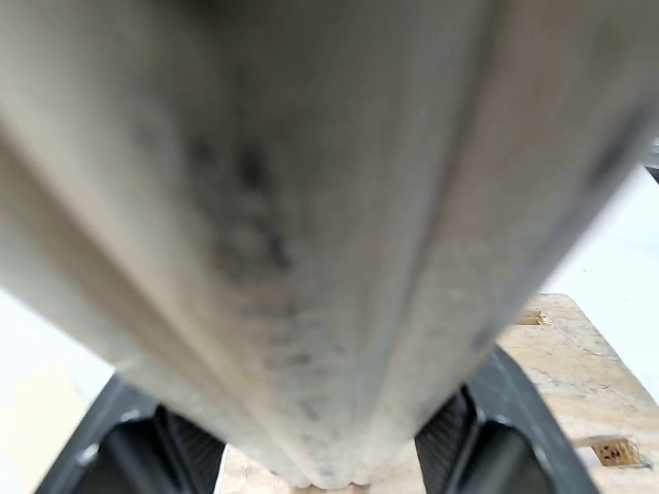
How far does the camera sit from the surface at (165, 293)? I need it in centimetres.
4.2 cm
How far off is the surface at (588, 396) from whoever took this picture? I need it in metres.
0.107 m
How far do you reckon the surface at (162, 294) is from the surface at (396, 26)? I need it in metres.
0.040 m
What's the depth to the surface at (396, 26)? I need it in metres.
0.026 m
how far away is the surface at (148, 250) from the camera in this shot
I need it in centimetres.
3.8 cm
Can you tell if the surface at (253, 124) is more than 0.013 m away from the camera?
Yes
